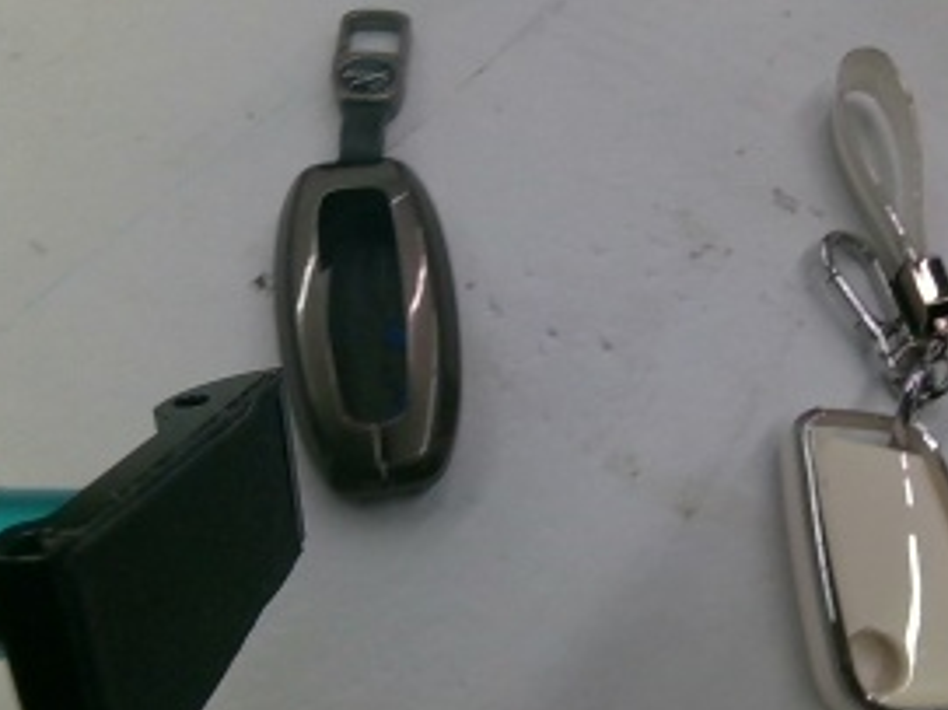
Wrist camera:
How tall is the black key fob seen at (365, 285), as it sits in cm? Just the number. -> 1.8
